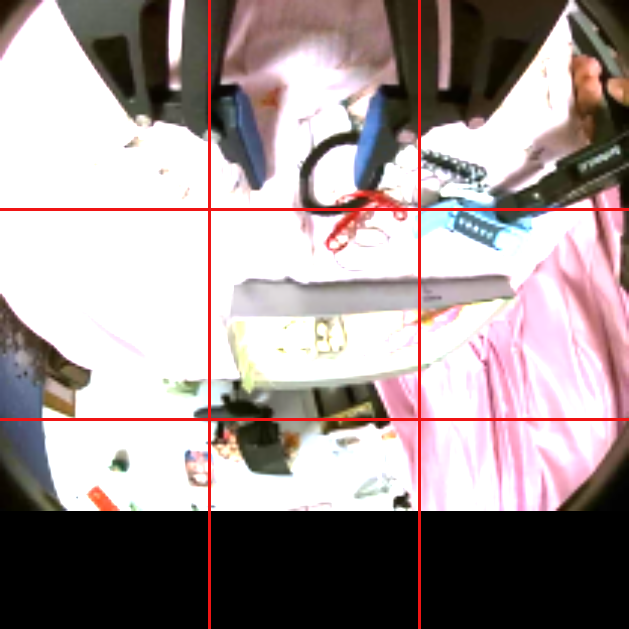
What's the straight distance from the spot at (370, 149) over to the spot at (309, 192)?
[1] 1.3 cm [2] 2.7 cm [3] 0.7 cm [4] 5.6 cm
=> [4]
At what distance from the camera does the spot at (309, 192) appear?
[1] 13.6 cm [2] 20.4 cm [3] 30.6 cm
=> [1]
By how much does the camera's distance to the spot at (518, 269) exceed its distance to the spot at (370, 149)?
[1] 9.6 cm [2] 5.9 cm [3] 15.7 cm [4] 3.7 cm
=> [3]
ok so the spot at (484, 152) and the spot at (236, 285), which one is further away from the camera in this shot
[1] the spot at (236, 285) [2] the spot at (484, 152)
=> [1]
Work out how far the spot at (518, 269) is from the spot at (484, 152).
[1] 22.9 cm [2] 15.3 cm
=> [1]
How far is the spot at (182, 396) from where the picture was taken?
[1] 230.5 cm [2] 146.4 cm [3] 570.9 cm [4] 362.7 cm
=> [2]
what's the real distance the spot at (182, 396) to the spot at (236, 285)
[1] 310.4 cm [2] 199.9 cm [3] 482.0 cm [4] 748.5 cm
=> [2]
